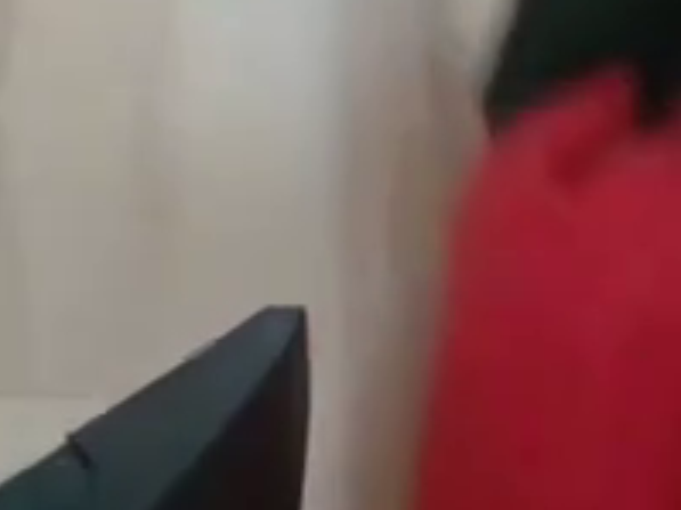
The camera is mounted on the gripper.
(1) Given point [378, 121] and point [470, 265], return the one closer to the camera.
Solution: I'd say point [470, 265].
(2) From the camera, how far is point [319, 261]?
Solution: The depth is 15.7 centimetres.
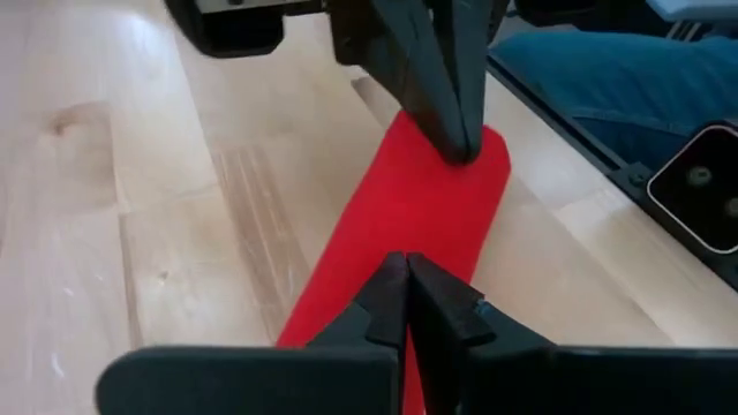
(3) Given point [645, 318] and point [464, 364], return the one closer to the camera.
Solution: I'd say point [464, 364].
(4) From the camera, how far is point [617, 264]?
Solution: The depth is 16.6 centimetres.
